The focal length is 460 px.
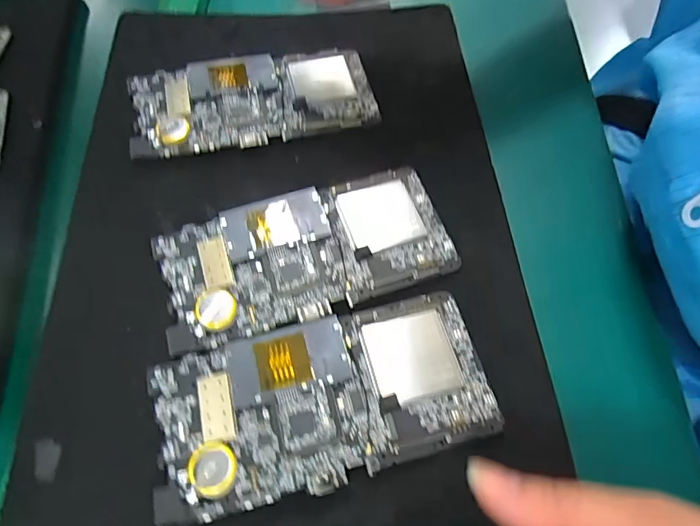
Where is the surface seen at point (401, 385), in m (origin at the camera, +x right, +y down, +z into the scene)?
(0.024, 0.058, 0.217)

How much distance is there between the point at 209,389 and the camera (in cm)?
21.6

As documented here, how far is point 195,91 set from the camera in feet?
0.976

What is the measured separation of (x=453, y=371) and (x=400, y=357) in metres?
0.026

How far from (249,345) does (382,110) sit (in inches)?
6.95

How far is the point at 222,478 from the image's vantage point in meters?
0.199

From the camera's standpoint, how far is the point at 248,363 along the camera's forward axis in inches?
8.73

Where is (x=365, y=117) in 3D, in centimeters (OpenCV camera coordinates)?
(1.0, -9.6, 30.1)

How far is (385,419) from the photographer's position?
0.212 m

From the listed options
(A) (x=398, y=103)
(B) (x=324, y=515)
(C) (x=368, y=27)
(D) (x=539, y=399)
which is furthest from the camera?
(C) (x=368, y=27)

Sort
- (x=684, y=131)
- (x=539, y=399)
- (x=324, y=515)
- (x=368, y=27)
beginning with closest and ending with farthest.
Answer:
(x=684, y=131) < (x=324, y=515) < (x=539, y=399) < (x=368, y=27)

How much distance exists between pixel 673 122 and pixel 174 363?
0.809 feet

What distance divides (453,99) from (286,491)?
0.247 meters

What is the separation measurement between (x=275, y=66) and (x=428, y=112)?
10.9cm

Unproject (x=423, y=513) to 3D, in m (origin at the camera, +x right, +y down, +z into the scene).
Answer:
(0.032, 0.110, 0.202)

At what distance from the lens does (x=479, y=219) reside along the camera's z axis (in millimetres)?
266

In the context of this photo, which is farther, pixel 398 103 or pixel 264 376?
pixel 398 103

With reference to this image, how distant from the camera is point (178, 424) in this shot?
0.211m

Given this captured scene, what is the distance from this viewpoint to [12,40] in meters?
0.340

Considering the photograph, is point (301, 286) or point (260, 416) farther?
point (301, 286)

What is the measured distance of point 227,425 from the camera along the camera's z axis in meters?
0.208

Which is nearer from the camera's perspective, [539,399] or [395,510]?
[395,510]

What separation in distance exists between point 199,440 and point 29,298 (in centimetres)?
17.5
